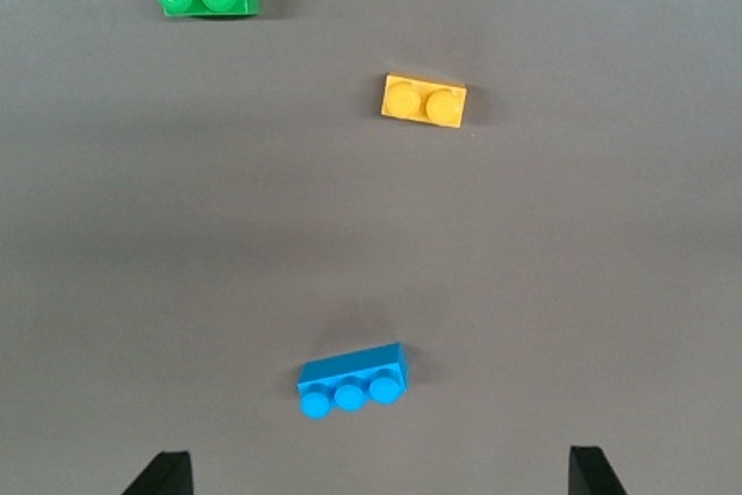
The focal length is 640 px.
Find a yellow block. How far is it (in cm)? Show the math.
Pixel: (410, 99)
Endpoints: (385, 95), (463, 107)
Size in the image = √((463 − 385)² + (107 − 95)²) = 79 px
True size ≈ 6.0 cm
Depth = focal length × true size / size in the image = 640 × 6.0 / 79 = 48.6 cm
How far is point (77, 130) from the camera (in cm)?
53.5
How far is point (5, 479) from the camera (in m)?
0.65
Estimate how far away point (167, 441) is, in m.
0.63
